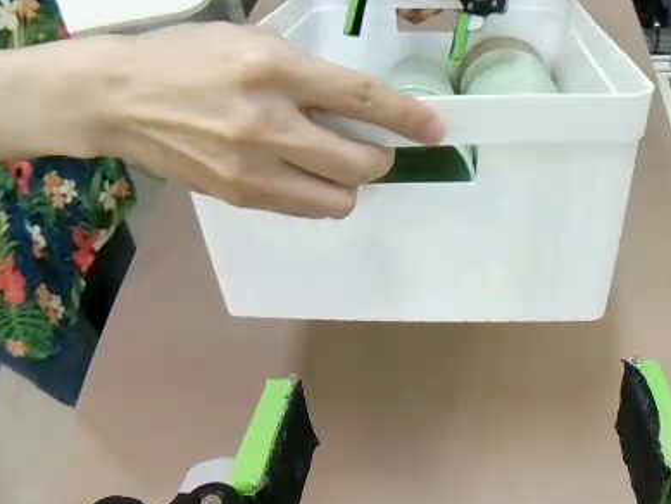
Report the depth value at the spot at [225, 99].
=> Along the camera's viewing axis, the spot at [225, 99] is 244 mm out.
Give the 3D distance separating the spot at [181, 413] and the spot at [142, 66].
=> The Euclidean distance from the spot at [181, 413] to the spot at [142, 66] measures 382 mm.
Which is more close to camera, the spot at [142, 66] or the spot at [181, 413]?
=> Between the spot at [142, 66] and the spot at [181, 413], the one more in the foreground is the spot at [142, 66].
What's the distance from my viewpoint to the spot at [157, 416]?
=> Relative to the camera, the spot at [157, 416] sits at a depth of 556 mm.
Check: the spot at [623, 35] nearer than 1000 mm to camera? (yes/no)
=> yes
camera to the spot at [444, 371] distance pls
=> Seen from the camera, the spot at [444, 371] lies at a depth of 521 mm.
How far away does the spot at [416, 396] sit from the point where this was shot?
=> Seen from the camera, the spot at [416, 396] lies at a depth of 514 mm.
